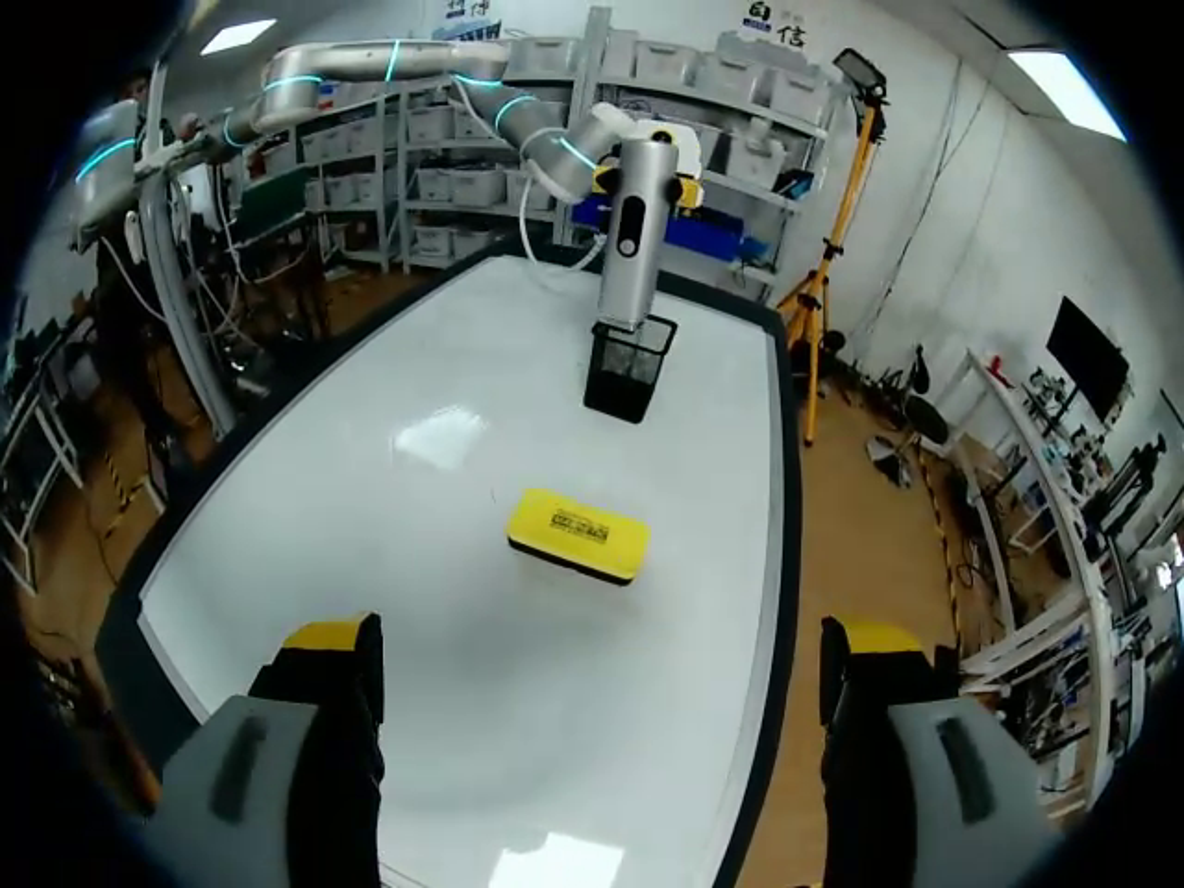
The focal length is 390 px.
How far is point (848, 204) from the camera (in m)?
1.215
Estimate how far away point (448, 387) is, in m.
0.433
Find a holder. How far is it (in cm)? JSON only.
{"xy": [629, 370], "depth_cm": 39.3}
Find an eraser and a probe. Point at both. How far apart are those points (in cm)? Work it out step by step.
Eraser: at (578, 537), depth ≈ 29.9 cm
Probe: at (633, 232), depth ≈ 29.5 cm
Difference across the image ≈ 25.9 cm
Depth difference = 29.9 − 29.5 = 0.4 cm
Distance = √(difference across the image² + depth difference²) = √(25.9² + 0.4²) = 25.9 cm
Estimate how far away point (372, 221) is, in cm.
215.5
